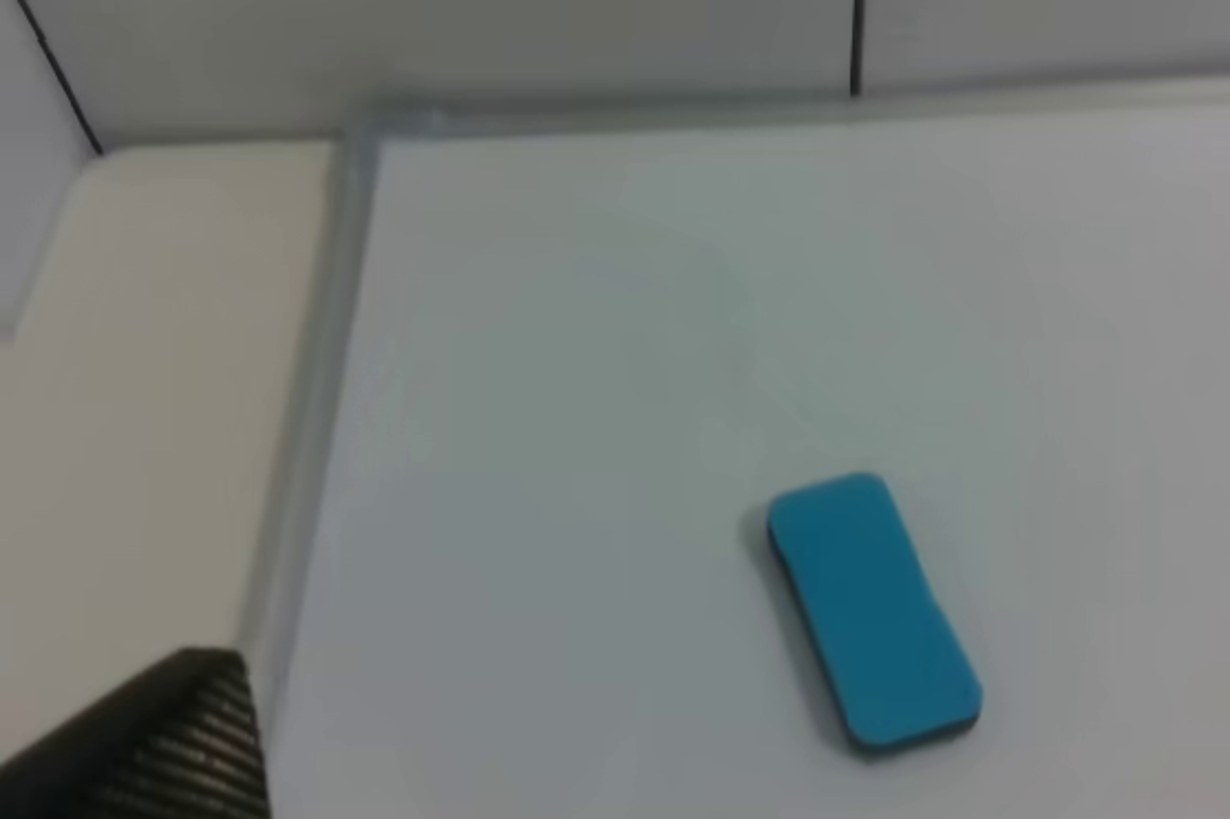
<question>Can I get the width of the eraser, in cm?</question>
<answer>4.8 centimeters</answer>
